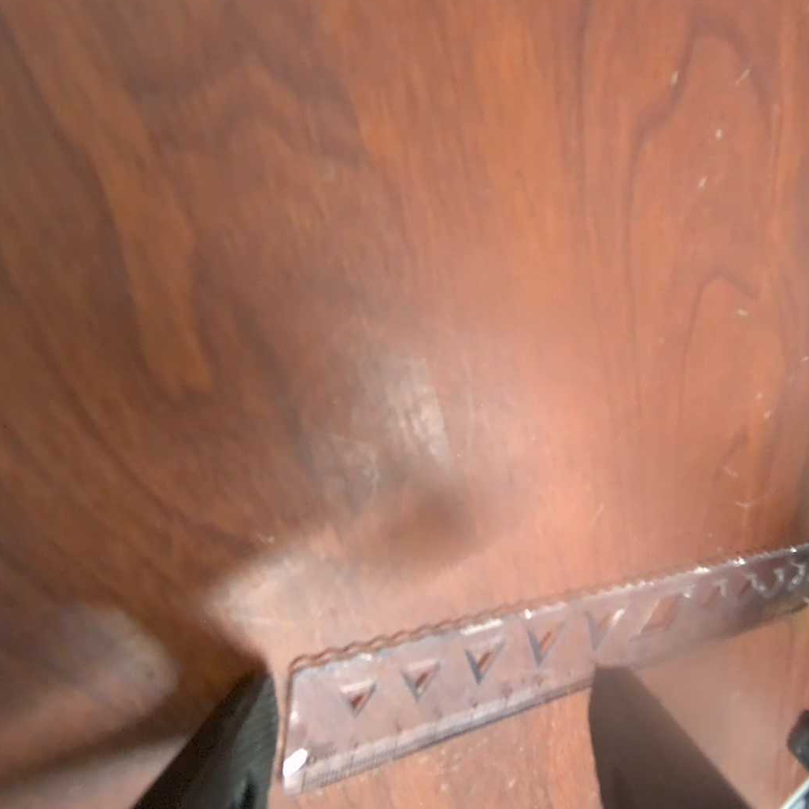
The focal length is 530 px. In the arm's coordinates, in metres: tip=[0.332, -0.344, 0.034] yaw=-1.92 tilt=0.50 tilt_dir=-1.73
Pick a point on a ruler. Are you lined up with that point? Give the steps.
Ruler: pixel (385, 697)
Where the gripper would land: (401, 620)
Gap right in the image ≈ -0.005 m
Gap up in the image ≈ -0.020 m
Image right, in the arm's axes = (cos(yaw), sin(yaw)) = (cos(-1.92), sin(-1.92)) = (-0.342, -0.940)
Image up, in the arm's axes = (-sin(yaw), cos(yaw)) = (0.940, -0.342)
Move = gap right * image right + gap up * image up = -0.005 * (-0.342, -0.940) + (-0.020) * (0.940, -0.342) = (-0.017, 0.012) m
Goal = tip + move = (0.332, -0.344) + (-0.017, 0.012) = (0.315, -0.332) m
Distance to move = sqrt((-0.017)^2 + 0.012^2) = 0.021 m
Lined up (within 0.02 m)? 0.021 >= 0.02, so no
